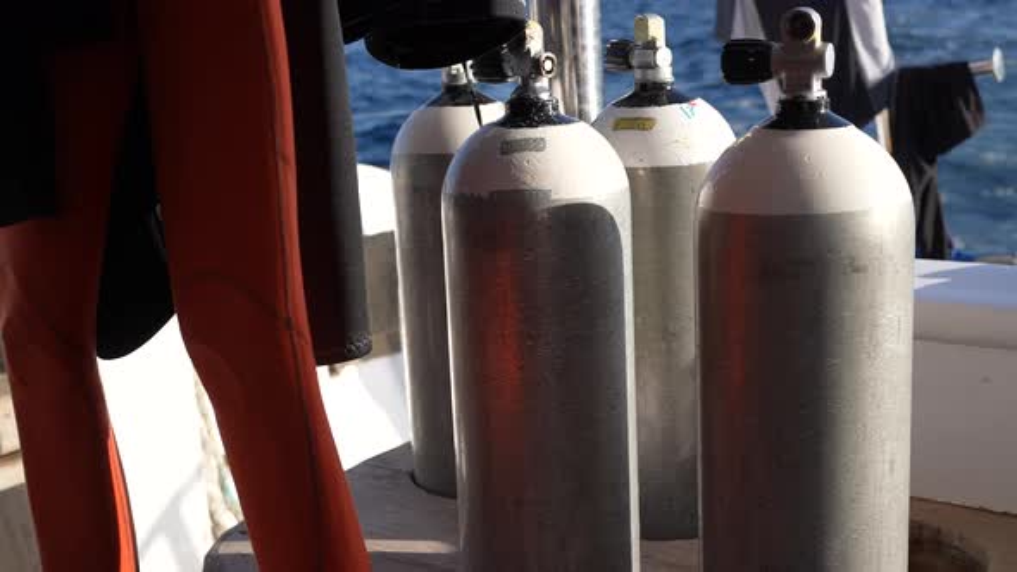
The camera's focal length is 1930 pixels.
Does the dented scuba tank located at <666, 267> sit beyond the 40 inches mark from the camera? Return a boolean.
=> true
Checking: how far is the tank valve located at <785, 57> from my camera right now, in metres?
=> around 1.798 metres
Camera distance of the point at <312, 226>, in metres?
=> around 1.841 metres
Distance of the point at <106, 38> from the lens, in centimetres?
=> around 169.7 centimetres
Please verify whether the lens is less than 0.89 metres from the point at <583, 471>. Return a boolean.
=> false
